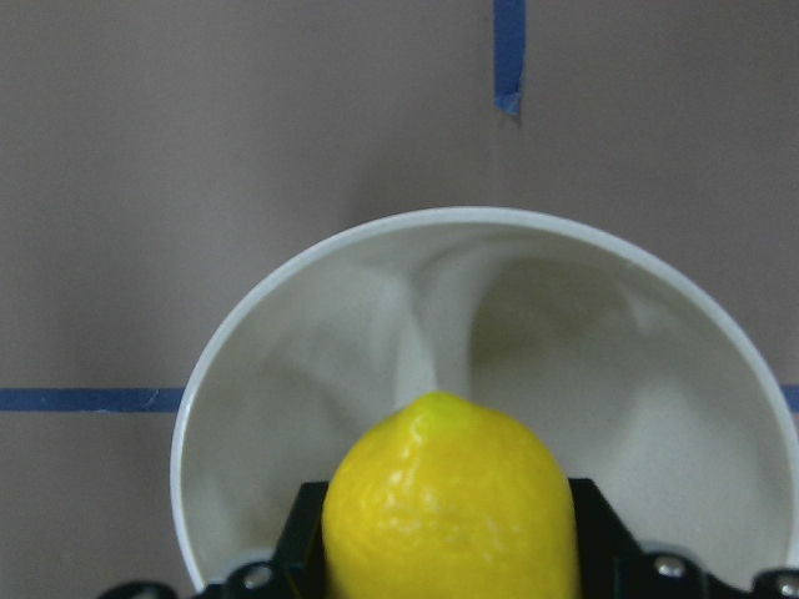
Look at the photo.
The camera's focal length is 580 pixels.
Measured at the fingertips, my distance to the bowl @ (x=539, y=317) is 7.3 cm.
Measured in the wrist cam image, the lemon's vertical distance from the end effector's aim line is 1.8 cm up.
The distance from the camera to the lemon is 12.6 cm.
